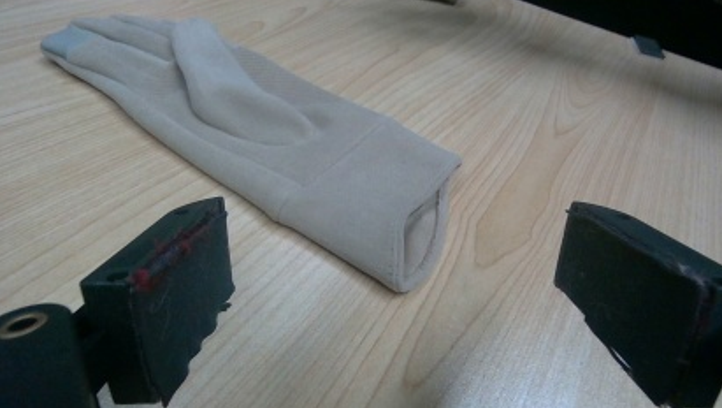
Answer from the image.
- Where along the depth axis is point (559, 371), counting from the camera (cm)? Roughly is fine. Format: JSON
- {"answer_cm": 13}
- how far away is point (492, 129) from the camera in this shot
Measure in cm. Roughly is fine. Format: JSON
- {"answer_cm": 23}
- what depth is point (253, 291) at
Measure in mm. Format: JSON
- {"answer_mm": 134}
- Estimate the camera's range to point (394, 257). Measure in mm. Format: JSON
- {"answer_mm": 145}
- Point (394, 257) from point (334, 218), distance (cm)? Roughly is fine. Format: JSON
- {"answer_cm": 3}
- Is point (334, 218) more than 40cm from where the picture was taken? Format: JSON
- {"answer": false}
